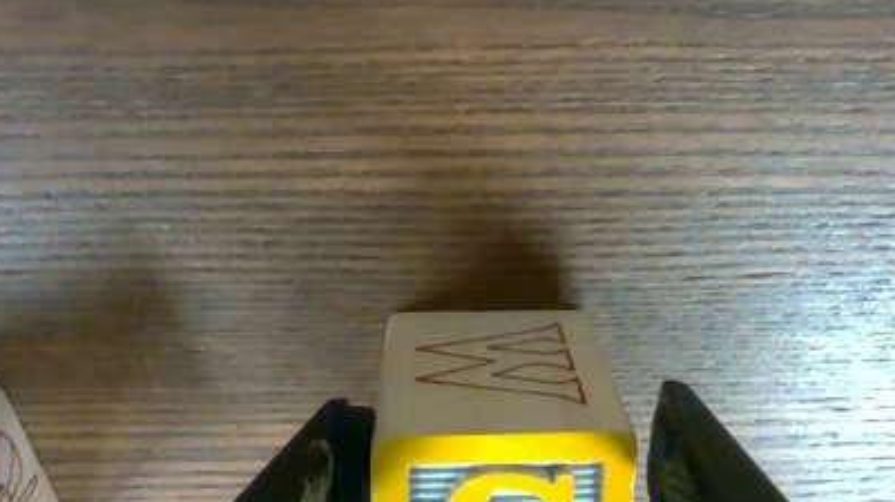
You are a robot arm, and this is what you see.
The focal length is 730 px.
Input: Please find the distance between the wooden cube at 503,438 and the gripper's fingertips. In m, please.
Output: about 0.016 m
